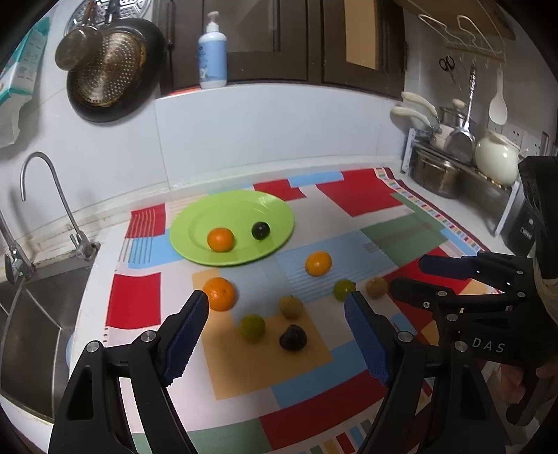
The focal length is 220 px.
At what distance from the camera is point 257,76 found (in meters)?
0.403

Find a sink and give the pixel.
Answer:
(31,314)

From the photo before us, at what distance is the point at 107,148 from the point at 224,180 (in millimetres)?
283

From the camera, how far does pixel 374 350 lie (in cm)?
7.1

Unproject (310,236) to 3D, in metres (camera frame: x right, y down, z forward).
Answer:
(0.058, 0.000, 0.357)

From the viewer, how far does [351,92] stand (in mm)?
434

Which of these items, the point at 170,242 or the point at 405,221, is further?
the point at 405,221

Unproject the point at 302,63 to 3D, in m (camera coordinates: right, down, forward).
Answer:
(0.067, -0.440, 0.409)

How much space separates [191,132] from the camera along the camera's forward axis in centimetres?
37.9

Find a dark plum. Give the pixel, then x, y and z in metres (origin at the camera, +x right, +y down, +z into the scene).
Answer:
(261,230), at (-0.024, -0.010, 0.329)

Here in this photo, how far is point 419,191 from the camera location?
0.520 meters

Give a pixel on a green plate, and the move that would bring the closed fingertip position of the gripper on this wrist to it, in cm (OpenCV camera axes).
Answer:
(195, 223), offset (-14.9, -5.9, 24.5)

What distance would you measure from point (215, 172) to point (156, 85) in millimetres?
242

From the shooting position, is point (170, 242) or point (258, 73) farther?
point (258, 73)

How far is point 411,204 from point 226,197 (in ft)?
1.455

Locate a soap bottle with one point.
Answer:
(212, 56)

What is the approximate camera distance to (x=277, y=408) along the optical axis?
15.3 centimetres

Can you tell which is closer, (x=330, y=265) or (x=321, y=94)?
(x=330, y=265)

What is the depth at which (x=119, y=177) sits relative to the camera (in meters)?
0.365

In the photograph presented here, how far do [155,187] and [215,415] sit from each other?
0.442 metres

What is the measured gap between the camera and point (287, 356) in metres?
0.198
